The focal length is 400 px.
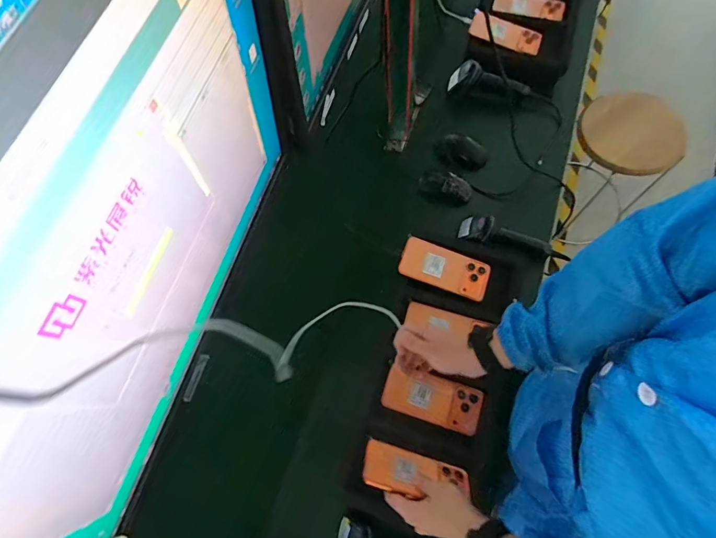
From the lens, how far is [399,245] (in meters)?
0.751

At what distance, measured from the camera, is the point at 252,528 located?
0.668m

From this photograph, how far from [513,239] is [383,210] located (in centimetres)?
25.1

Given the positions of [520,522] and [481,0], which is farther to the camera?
[481,0]

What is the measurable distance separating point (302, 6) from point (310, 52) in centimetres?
4.7

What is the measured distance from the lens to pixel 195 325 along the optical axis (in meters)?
0.287

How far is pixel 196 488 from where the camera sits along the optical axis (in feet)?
2.198

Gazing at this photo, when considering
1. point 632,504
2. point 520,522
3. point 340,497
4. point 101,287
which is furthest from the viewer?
point 340,497

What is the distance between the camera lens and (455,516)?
519 millimetres

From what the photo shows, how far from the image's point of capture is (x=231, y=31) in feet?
0.737

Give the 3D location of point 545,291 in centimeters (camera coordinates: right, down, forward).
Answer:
(22.2, 2.6, 47.0)

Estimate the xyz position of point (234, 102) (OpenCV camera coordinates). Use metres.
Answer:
(-0.080, -0.108, 0.259)

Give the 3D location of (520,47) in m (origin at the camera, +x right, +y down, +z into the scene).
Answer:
(0.371, -0.504, 0.904)

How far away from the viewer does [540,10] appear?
94.2 centimetres

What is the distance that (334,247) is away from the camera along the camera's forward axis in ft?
2.355

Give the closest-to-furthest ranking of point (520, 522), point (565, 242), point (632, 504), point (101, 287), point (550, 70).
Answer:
point (101, 287), point (632, 504), point (520, 522), point (550, 70), point (565, 242)

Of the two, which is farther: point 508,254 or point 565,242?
point 565,242

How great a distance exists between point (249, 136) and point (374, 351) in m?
0.498

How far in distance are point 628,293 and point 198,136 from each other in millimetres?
415

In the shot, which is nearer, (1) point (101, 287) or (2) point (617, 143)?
(1) point (101, 287)

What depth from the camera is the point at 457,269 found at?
2.440 ft

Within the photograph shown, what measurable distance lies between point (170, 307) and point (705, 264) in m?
0.429

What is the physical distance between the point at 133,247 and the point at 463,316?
616 millimetres
